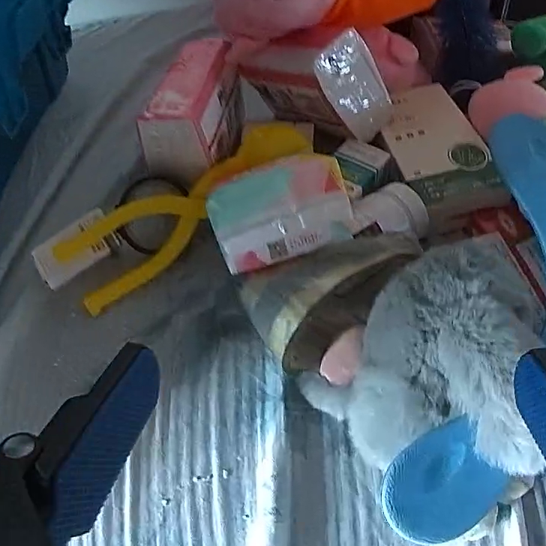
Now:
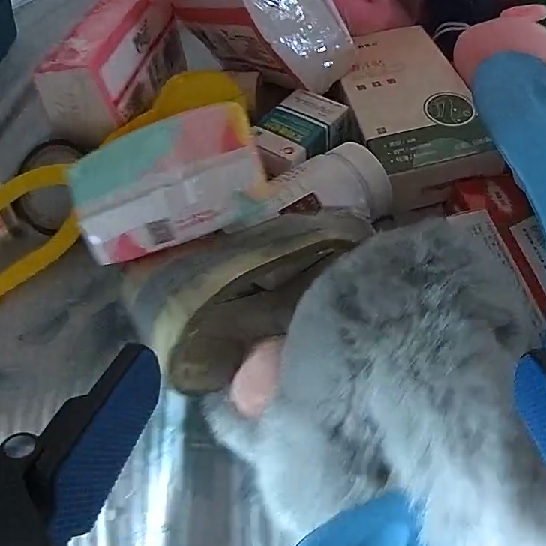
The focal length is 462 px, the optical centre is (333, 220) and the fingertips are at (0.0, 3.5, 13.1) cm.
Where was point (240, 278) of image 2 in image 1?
[341, 282]
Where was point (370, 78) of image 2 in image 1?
[405, 130]
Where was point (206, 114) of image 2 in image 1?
[311, 165]
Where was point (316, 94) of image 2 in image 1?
[364, 144]
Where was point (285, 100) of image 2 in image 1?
[340, 148]
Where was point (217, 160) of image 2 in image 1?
[321, 198]
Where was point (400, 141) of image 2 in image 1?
[433, 181]
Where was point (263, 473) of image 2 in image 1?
[354, 424]
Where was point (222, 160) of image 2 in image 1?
[325, 198]
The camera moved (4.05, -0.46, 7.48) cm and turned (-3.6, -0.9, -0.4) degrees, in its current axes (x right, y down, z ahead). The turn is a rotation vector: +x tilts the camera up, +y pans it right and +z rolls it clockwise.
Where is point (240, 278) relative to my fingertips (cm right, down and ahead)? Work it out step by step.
In image 1: (341, 282)
Lens distortion: small
Without the rotation = (341, 282) rotated by (3.6, 0.9, 0.4) degrees = (348, 253)
Parallax in x = 348 − 240 = 108 px
Pixels from centre = 348 − 333 = 15 px
Depth = (focal length × move right − pixels from centre × move ahead) / parallax = (462 × 4.05 − 15 × 7.48) / 108 = (1871.1 − 112.2) / 108 = 1758.9 / 108 = 16.3 cm
Right of the camera = (x − centre x) × depth / focal length = (240 − 333) × 16.3 / 462 = -3.3 cm
Down from the camera = (y − centre y) × depth / focal length = (278 − 220) × 16.3 / 462 = 2.0 cm
From the fingertips = (right, down, depth) − fingertips = (-3.3, 2.0, 16.3) − (0.0, 3.5, 13.1) = (-3.3, -1.5, 3.2) cm
Between the fingers? no
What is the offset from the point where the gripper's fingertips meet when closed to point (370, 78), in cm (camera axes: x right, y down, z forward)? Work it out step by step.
In image 1: (405, 130)
Lens distortion: small
Without the rotation = (405, 130) rotated by (3.6, 0.9, 0.4) degrees = (414, 100)
Parallax in x = 414 − 370 = 44 px
Pixels from centre = 414 − 333 = 81 px
Depth = (focal length × move right − pixels from centre × move ahead) / parallax = (462 × 4.05 − 81 × 7.48) / 44 = (1871.1 − 605.88) / 44 = 1265.22 / 44 = 28.8 cm
Right of the camera ≈ 2.4 cm
Down from the camera ≈ -9.2 cm
From the fingertips = (right, down, depth) − fingertips = (2.4, -9.2, 28.8) − (0.0, 3.5, 13.1) = (2.4, -12.7, 15.7) cm
Between the fingers? no
